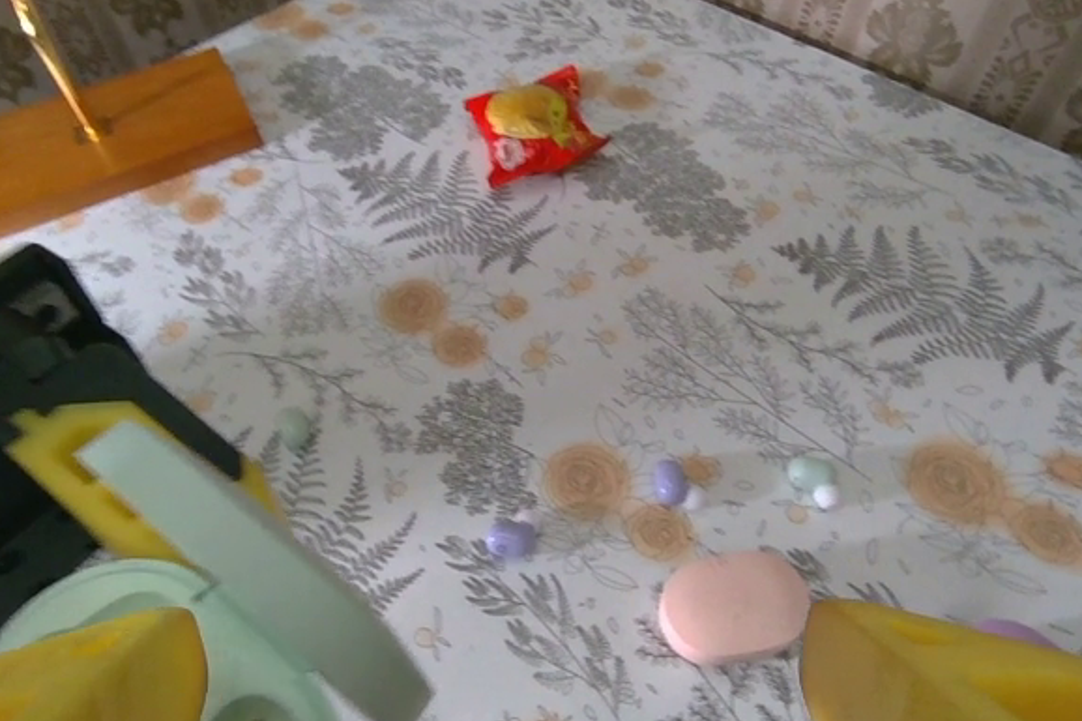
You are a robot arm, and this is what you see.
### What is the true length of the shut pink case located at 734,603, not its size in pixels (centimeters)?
6.3 centimeters.

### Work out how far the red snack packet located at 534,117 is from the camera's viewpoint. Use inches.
19.0 inches.

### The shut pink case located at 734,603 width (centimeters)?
4.0 centimeters.

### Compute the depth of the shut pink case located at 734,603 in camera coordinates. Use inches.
11.4 inches.

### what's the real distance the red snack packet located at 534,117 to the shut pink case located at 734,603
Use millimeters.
329 millimeters.

